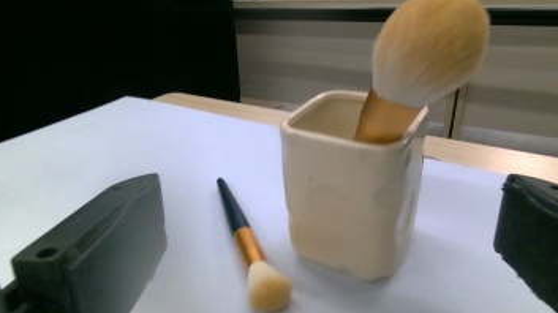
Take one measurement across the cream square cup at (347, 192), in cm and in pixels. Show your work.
Real size ~ 12.9 cm
Edges: (340, 268), (357, 92)
Size in pixels = sqrt((357 - 340)**2 + (268 - 92)**2) = 177 px
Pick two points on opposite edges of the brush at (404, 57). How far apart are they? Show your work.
Real size ~ 3.9 cm
Edges: (381, 34), (442, 95)
Size in pixels = sqrt((442 - 381)**2 + (95 - 34)**2) = 86 px
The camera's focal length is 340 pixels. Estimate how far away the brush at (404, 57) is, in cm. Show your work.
Depth = focal length * real size / size in pixels = 340 * 3.9 / 86 = 15.4 cm
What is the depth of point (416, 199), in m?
0.247
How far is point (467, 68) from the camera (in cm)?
14.6
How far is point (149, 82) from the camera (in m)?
1.482
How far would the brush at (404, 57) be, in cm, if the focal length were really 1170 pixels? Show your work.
Depth = focal length * real size / size in pixels = 1170 * 3.9 / 86 = 53.1 cm
